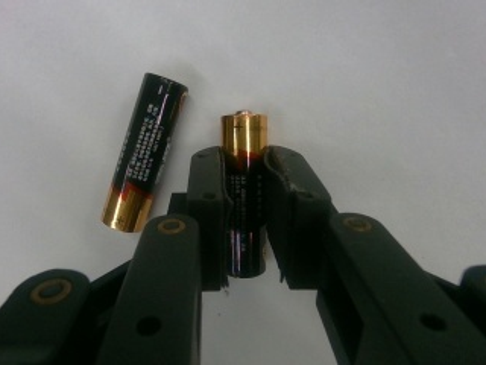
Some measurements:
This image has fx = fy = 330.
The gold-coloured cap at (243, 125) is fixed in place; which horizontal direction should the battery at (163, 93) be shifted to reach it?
right
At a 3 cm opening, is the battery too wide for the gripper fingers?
no
